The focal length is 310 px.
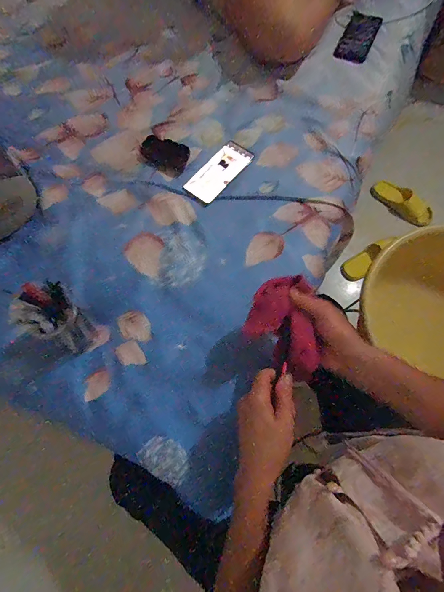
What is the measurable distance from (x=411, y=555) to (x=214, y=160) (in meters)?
0.69

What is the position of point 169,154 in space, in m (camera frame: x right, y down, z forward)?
(-0.116, -0.312, 0.689)

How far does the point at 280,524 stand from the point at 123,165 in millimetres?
702

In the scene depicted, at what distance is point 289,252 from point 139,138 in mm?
429

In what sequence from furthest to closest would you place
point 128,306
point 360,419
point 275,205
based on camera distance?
point 275,205
point 128,306
point 360,419

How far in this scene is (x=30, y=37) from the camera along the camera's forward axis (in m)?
0.80

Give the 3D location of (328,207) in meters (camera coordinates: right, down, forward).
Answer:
(0.214, -0.178, 0.631)

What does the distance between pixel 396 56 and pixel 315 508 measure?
3.279 feet

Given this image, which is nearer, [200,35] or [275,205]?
[275,205]

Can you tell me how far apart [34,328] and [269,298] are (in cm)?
35.2

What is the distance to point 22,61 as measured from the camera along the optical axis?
782mm

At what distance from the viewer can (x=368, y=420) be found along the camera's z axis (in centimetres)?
38.0

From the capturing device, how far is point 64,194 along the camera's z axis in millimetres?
670

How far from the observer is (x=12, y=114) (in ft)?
2.42

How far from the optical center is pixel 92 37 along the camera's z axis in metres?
0.79

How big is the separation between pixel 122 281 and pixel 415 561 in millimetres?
518

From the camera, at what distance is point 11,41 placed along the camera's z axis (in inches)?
31.04

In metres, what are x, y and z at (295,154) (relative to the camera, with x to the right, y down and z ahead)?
(0.159, -0.305, 0.677)

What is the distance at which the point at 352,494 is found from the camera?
0.31m

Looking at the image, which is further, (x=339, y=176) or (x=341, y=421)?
(x=339, y=176)

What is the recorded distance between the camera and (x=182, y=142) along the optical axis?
2.310ft

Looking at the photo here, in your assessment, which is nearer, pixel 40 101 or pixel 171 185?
pixel 171 185

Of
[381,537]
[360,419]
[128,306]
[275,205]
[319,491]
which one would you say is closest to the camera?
[381,537]
